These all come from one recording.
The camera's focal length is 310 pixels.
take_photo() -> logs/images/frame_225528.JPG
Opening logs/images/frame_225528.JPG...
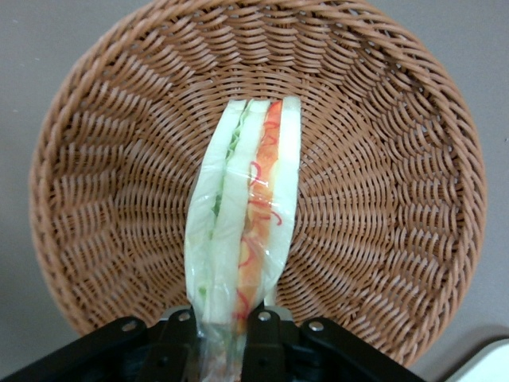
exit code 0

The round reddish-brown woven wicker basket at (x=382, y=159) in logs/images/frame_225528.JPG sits 0.233 metres from the camera.
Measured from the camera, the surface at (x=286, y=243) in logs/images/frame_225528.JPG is 0.137 metres away.
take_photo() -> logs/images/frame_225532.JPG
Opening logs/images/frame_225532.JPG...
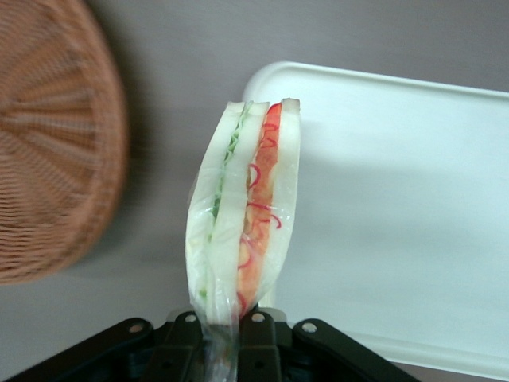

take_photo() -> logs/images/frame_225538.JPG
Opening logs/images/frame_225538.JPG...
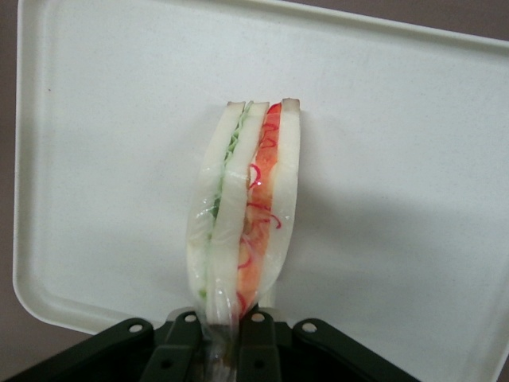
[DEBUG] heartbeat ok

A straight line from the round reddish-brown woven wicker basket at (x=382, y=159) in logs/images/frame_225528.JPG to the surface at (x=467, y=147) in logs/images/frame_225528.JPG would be 0.057 metres long.
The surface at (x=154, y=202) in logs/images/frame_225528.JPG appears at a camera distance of 0.237 metres.
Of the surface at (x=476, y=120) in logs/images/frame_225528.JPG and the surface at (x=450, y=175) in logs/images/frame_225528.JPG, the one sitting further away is the surface at (x=476, y=120) in logs/images/frame_225528.JPG.
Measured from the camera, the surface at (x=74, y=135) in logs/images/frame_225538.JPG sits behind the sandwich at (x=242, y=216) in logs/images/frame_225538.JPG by 0.083 metres.
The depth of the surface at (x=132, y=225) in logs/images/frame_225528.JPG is 0.242 metres.
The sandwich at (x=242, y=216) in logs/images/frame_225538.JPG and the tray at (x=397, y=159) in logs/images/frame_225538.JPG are 0.123 metres apart.
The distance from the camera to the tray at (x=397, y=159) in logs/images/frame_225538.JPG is 0.207 metres.
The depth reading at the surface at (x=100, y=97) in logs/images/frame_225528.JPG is 0.194 metres.
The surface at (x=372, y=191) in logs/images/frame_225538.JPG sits 0.213 metres from the camera.
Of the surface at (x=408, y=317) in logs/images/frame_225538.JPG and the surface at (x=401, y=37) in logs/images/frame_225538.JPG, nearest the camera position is the surface at (x=401, y=37) in logs/images/frame_225538.JPG.
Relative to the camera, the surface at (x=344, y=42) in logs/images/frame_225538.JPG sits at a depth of 0.196 metres.
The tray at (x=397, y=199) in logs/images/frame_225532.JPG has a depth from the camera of 0.273 metres.
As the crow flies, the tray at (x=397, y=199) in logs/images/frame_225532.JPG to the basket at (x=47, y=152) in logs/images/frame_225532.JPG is 0.317 metres.
